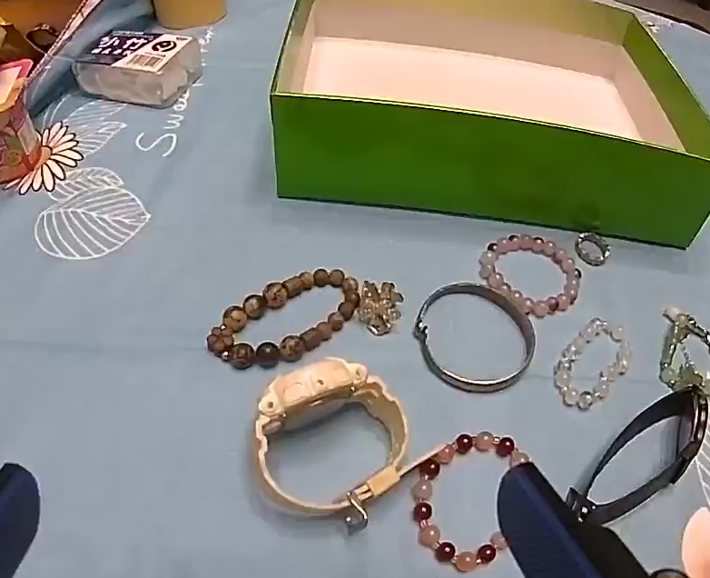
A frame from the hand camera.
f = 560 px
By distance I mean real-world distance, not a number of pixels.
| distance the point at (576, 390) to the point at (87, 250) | 11 inches. |
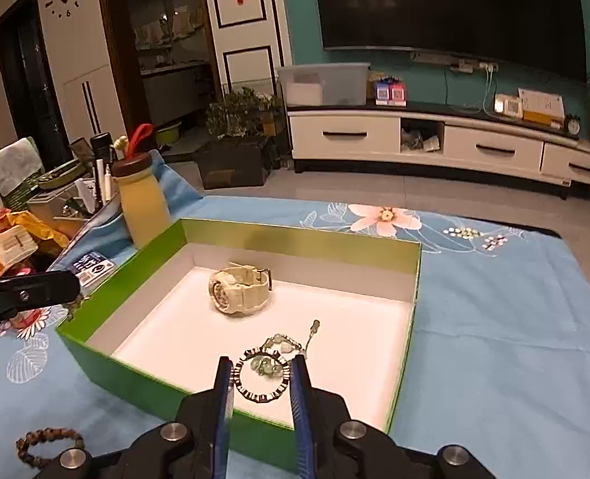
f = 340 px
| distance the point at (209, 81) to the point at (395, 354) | 159 inches. |
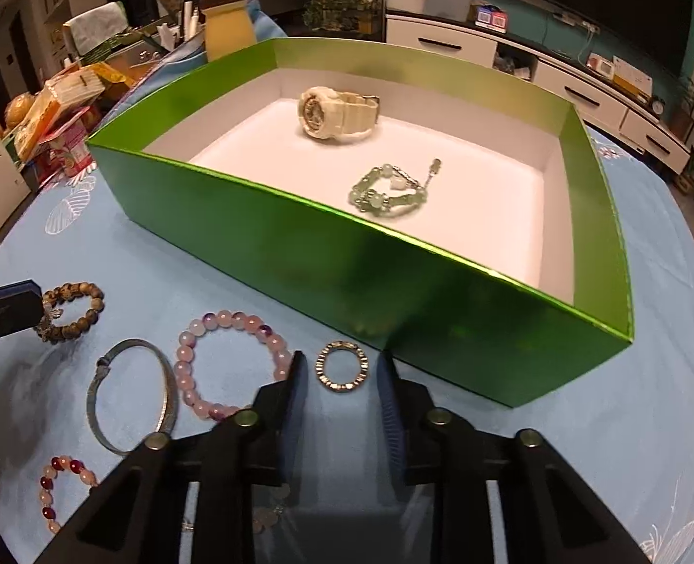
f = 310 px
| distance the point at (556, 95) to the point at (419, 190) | 5 inches. |
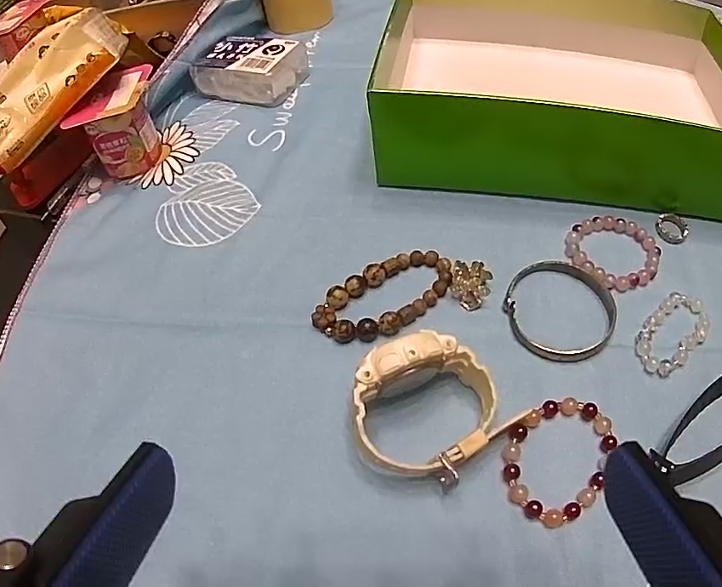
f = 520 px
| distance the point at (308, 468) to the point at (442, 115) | 8 inches. |
